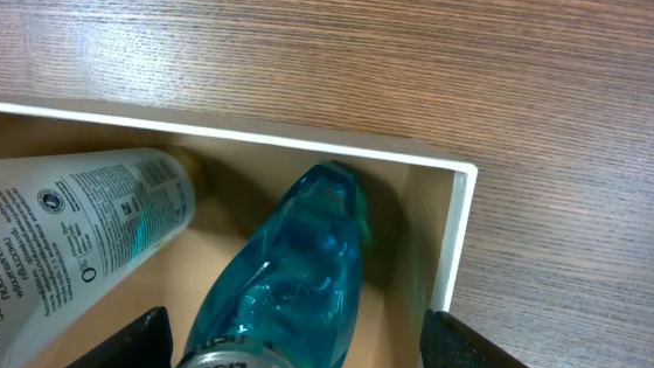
Please tell me the depth of the point at (266, 83) as seen from the camera. [millimeters]
Answer: About 208mm
Please tell me the depth of the point at (531, 362) as seen from the camera. [millimeters]
Answer: About 229mm
Please tell me the depth of the point at (333, 338) as seen from the camera. [millimeters]
Answer: About 111mm
Please tell me the depth of the point at (69, 257) as seen from the camera. [millimeters]
Answer: About 109mm
Please tell me the depth of the point at (568, 28) as seen from the camera. [millimeters]
Answer: About 196mm
